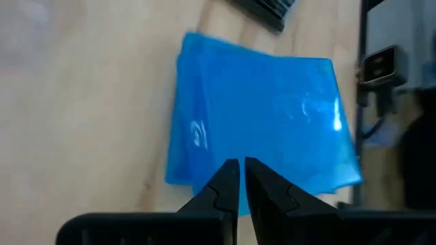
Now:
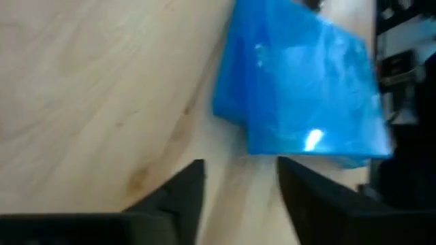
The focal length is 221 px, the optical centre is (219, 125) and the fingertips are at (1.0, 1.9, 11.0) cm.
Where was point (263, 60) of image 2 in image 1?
[202, 136]
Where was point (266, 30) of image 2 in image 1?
[204, 97]
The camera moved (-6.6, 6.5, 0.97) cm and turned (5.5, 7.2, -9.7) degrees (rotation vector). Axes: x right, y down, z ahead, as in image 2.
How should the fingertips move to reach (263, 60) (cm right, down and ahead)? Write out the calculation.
In image 1: (202, 136)
Lens distortion: small
With the camera's turn undone = (202, 136) rotated by (-5.5, -7.2, 9.7) degrees = (170, 152)
Shift in x = 170 − 263 = -93 px
Pixels from centre = 170 − 219 = -49 px
Depth = (focal length × move right − pixels from centre × move ahead) / shift = (221 × (-6.6) − (-49) × 0.97) / (-93) = (-1458.6 − (-47.53)) / (-93) = -1411.07 / (-93) = 15.2 cm
Right of the camera = (x − centre x) × depth / focal length = (263 − 219) × 15.2 / 221 = 3.0 cm
Down from the camera = (y − centre y) × depth / focal length = (60 − 125) × 15.2 / 221 = -4.5 cm
From the fingertips = (right, down, depth) − fingertips = (3.0, -4.5, 15.2) − (1.0, 1.9, 11.0) = (2.0, -6.4, 4.2) cm
Would closing now pinch that exact spot? no
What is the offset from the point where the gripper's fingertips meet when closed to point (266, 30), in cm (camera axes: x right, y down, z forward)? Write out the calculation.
In image 1: (204, 97)
Lens distortion: small
With the camera's turn undone = (204, 97) rotated by (-5.5, -7.2, 9.7) degrees = (179, 114)
Shift in x = 179 − 266 = -87 px
Pixels from centre = 179 − 219 = -40 px
Depth = (focal length × move right − pixels from centre × move ahead) / shift = (221 × (-6.6) − (-40) × 0.97) / (-87) = (-1458.6 − (-38.8)) / (-87) = -1419.8 / (-87) = 16.3 cm
Right of the camera = (x − centre x) × depth / focal length = (266 − 219) × 16.3 / 221 = 3.5 cm
Down from the camera = (y − centre y) × depth / focal length = (30 − 125) × 16.3 / 221 = -7.0 cm
From the fingertips = (right, down, depth) − fingertips = (3.5, -7.0, 16.3) − (1.0, 1.9, 11.0) = (2.5, -8.9, 5.3) cm
Would closing now pinch that exact spot? no
